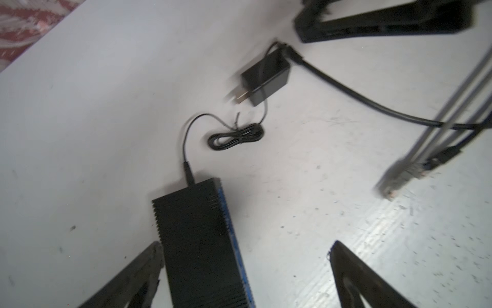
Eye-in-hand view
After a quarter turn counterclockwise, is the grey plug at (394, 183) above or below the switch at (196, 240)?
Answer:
Above
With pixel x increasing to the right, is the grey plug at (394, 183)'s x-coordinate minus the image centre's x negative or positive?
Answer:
Positive
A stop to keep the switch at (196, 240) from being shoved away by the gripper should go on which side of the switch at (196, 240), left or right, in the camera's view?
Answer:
Left
